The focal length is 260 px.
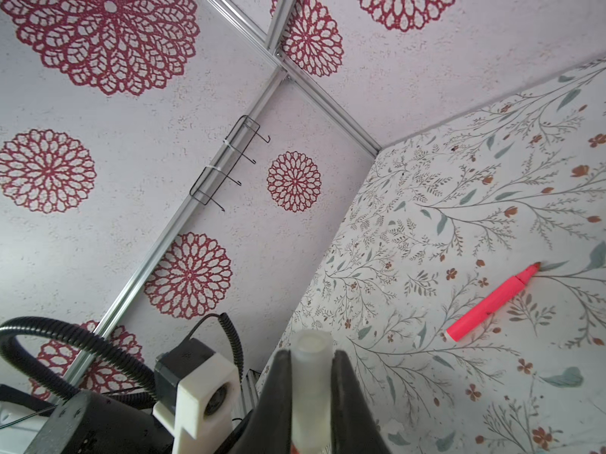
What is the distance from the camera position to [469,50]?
44.0 centimetres

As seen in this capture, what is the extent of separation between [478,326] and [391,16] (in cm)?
52.0

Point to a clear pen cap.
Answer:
(308, 392)

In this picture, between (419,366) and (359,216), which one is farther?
(359,216)

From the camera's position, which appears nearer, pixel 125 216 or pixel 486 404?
pixel 486 404

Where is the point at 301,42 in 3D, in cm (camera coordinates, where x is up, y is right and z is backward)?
(44.7, -0.2, -64.6)

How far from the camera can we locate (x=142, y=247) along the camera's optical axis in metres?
0.635

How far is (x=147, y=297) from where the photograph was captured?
2.108 ft

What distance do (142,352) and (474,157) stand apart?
82.3 centimetres

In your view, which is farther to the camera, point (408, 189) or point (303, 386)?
point (408, 189)

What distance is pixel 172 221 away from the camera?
629 millimetres

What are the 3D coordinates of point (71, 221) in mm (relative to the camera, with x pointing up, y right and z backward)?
(12, -515, -587)

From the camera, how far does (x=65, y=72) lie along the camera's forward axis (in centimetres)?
57.4

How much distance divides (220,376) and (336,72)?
0.704 m

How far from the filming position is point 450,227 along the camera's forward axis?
0.387 metres

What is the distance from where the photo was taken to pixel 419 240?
1.416 ft

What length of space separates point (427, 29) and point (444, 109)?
0.580 feet

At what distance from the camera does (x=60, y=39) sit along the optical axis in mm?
569
